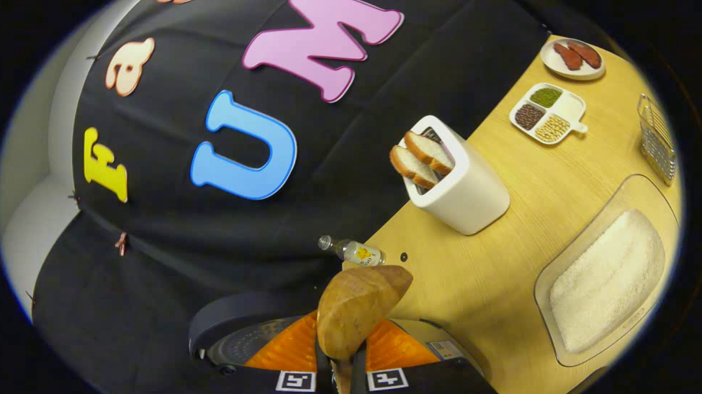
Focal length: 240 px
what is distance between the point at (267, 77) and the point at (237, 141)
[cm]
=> 23.8
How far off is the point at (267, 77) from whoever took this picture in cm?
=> 51.9
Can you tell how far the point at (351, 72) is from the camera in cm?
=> 49.7
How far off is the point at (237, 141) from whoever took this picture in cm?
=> 61.7
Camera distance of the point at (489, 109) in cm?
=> 56.8
